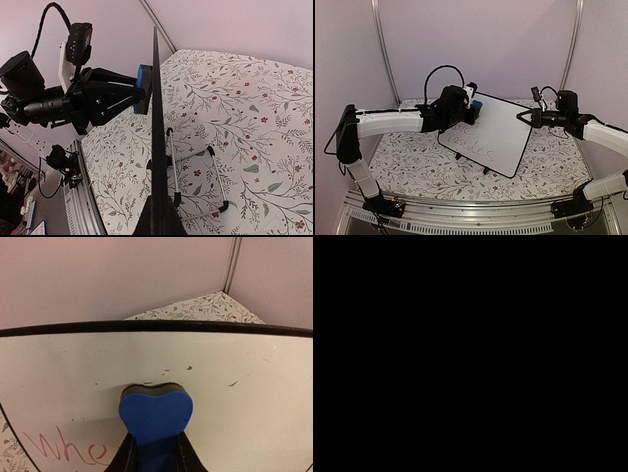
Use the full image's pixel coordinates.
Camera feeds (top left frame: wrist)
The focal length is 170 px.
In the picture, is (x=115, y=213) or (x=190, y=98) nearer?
(x=115, y=213)

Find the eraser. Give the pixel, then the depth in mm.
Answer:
(143, 88), 229 mm

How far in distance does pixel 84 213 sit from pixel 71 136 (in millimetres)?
475

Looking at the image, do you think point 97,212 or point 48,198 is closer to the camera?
point 97,212

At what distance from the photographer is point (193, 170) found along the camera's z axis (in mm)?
362

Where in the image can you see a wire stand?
(218, 176)

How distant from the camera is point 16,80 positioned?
17.0cm

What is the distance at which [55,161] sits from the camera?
52.9 cm

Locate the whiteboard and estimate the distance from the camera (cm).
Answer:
(155, 122), 8.3 cm

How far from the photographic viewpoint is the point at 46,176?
2.406ft

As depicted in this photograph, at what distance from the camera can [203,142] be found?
395 mm

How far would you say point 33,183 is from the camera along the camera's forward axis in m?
0.789

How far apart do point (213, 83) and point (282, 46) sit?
26.2 centimetres

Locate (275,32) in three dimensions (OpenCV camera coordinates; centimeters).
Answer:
(34.5, -24.8, 36.1)

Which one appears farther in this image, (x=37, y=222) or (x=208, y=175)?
(x=37, y=222)

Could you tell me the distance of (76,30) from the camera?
6.62 inches

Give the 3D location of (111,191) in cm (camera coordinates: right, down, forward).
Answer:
(-13.4, 21.9, 44.2)

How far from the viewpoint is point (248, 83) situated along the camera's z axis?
43.3cm

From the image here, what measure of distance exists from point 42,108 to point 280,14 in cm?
58.3

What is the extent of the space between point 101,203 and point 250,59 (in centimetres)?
67.1
